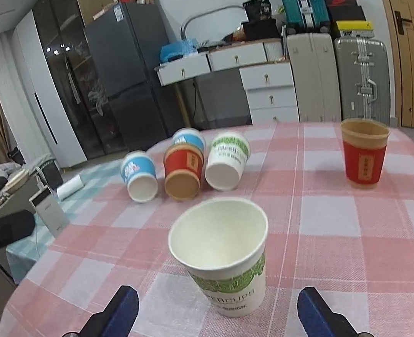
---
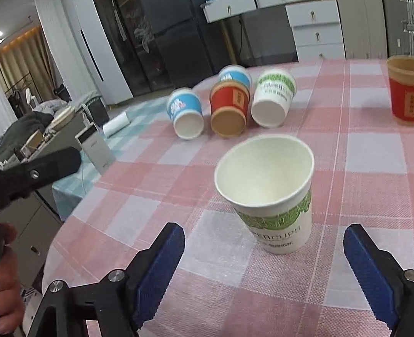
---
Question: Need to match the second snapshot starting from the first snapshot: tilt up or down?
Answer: Down.

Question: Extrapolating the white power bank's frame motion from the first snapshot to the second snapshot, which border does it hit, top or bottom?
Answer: Top.

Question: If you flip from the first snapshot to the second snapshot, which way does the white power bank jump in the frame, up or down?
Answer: Up.

